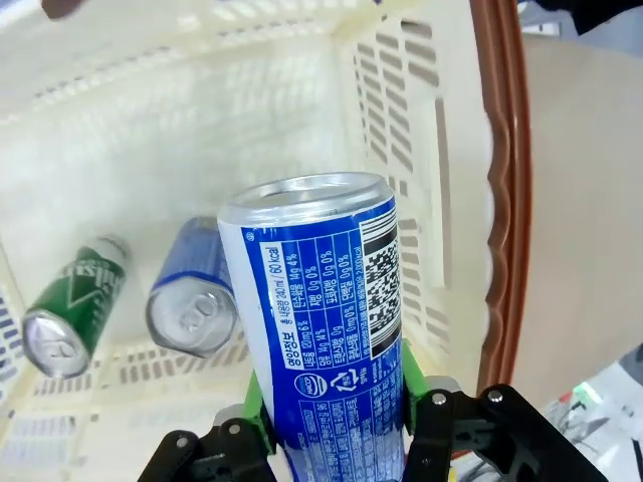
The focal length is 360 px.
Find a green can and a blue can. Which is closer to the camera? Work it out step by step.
Green can: at (71, 306), depth ≈ 17.8 cm
Blue can: at (326, 346), depth ≈ 9.2 cm
Comparison: 9.2 < 17.8
Closer to the camera: blue can
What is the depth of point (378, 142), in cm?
23.5
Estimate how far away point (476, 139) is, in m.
0.126
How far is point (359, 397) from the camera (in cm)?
9.9
